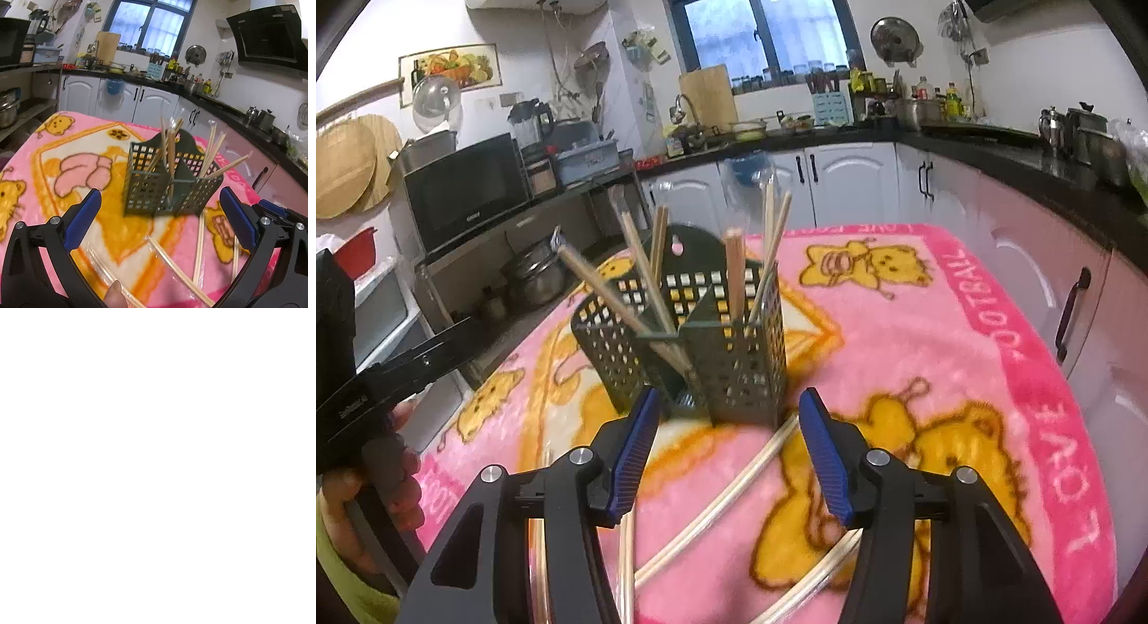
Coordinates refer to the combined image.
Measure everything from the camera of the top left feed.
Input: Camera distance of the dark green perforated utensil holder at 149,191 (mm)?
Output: About 233 millimeters from the camera.
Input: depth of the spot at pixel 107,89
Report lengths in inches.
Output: Roughly 47.6 inches.
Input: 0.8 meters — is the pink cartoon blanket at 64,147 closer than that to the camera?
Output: yes
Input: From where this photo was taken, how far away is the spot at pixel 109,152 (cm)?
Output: Depth: 42.3 centimeters.
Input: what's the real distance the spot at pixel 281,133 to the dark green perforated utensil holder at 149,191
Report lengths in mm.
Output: Straight line: 667 millimeters.
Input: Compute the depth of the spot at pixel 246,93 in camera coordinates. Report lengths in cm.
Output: Approximately 117.5 centimeters.
